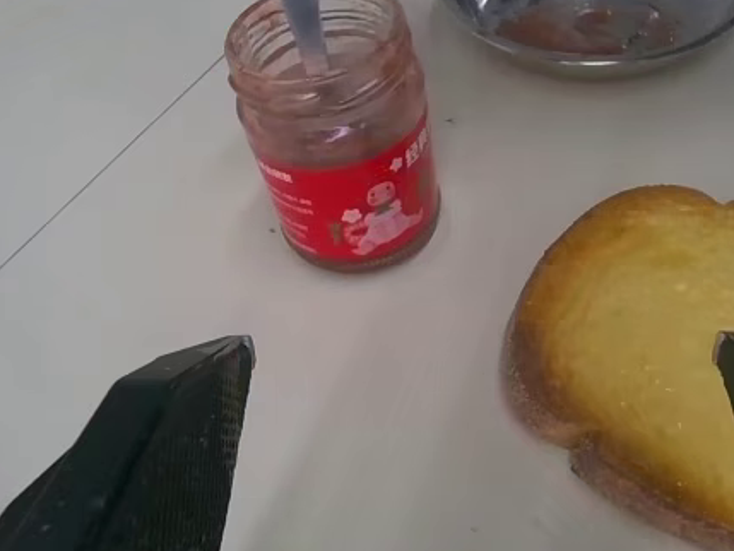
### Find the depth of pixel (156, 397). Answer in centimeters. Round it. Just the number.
8

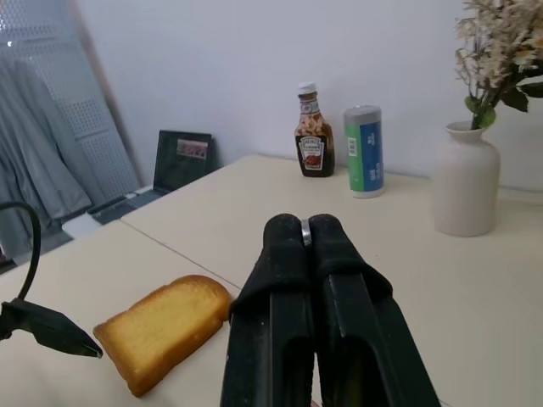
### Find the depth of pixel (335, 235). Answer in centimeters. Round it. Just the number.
9

